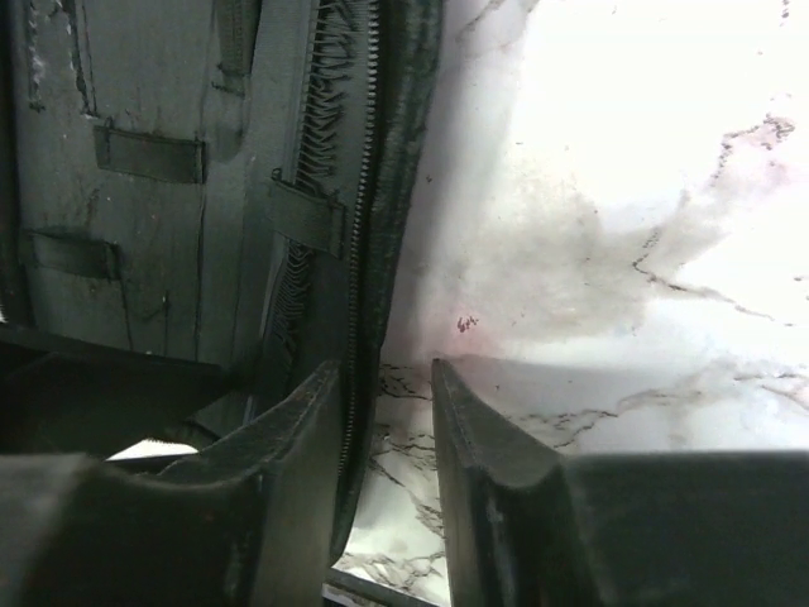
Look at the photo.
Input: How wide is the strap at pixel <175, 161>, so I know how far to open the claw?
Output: That'd be about 0.015 meters.
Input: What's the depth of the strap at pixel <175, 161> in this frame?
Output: It's 0.180 meters away.
